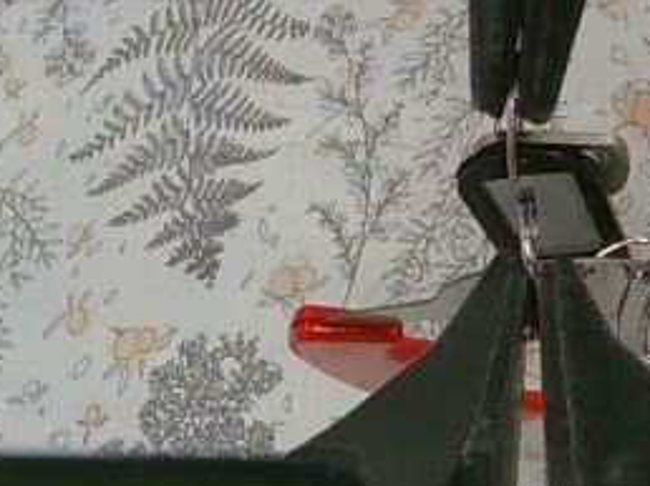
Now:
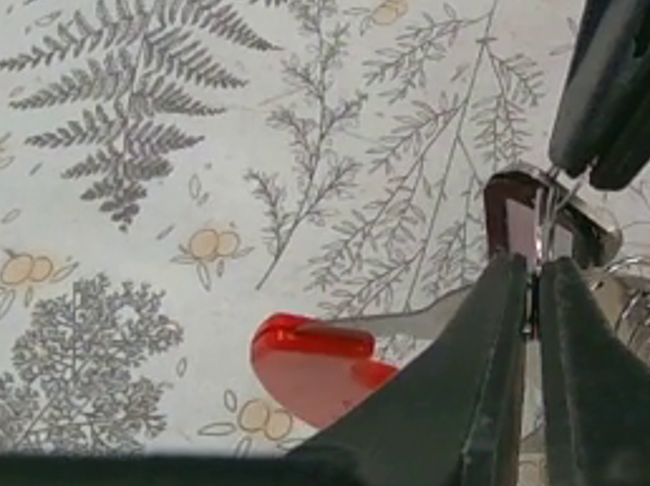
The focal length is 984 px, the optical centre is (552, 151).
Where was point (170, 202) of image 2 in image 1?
[245, 251]
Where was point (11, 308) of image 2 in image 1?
[129, 381]
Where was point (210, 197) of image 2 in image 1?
[280, 237]
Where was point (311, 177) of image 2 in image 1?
[367, 196]
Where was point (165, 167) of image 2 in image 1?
[233, 218]
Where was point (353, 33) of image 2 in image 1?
[378, 45]
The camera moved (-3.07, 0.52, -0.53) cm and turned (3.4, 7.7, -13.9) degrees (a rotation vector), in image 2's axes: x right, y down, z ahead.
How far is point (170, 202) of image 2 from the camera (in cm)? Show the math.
Same point in image 1: (245, 251)
Lens distortion: small
Corrected for the turn = (245, 251) rotated by (-3.4, -7.7, 13.9) degrees = (68, 219)
Shift in x = 68 - 170 = -102 px
Pixels from centre = 68 - 552 = -484 px
Depth = (focal length * move right - pixels from centre * move ahead) / shift = (984 * (-3.07) - (-484) * (-0.53)) / (-102) = (-3020.88 - 256.52) / (-102) = -3277.4 / (-102) = 32.1 cm
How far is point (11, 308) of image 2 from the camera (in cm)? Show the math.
Same point in image 1: (129, 381)
Lens distortion: too large to triangulate
Depth by eye: about 30.4 cm
